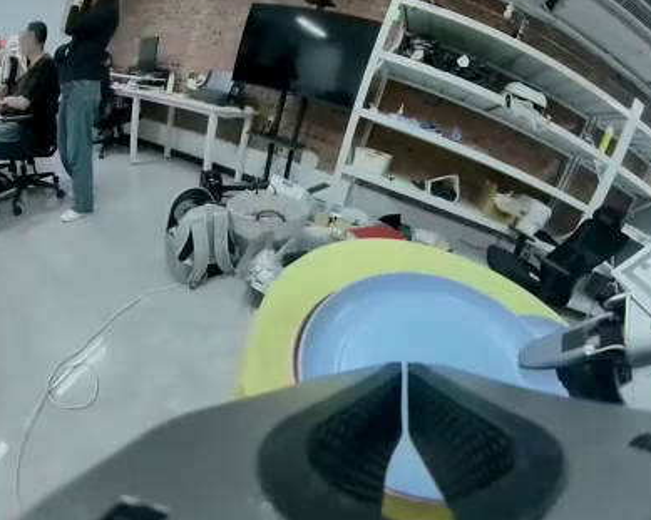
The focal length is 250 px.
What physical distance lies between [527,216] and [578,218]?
3.265 feet

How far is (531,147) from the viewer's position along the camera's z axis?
65.37 inches

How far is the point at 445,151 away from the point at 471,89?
791mm

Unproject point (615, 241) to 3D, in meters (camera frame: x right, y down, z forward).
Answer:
(1.593, -0.073, 0.817)

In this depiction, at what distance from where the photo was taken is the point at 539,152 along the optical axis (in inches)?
64.66

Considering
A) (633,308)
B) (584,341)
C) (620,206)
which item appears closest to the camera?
(633,308)

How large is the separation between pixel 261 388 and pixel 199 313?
3.665 feet

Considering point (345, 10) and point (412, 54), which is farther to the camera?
point (345, 10)

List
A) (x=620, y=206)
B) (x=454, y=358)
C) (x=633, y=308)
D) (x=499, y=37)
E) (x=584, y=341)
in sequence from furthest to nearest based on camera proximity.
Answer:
(x=620, y=206), (x=499, y=37), (x=454, y=358), (x=584, y=341), (x=633, y=308)

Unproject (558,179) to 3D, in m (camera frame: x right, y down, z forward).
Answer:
(2.165, -0.768, 1.654)

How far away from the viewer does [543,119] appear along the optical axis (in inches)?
42.78

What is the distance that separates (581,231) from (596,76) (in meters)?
1.71

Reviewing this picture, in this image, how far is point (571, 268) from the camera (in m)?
1.06

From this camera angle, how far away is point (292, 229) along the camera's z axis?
135.4 centimetres

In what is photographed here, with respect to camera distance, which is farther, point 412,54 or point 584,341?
point 412,54

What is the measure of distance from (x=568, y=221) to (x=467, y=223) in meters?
1.09

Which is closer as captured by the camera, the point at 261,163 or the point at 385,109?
the point at 385,109

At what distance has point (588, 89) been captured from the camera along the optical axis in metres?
0.88

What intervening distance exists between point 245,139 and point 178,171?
0.82 metres

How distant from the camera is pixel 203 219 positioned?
1201mm

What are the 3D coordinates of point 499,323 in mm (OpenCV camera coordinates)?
(197, 80, 244)

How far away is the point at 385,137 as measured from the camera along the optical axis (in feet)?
7.00

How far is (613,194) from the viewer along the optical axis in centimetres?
142.6
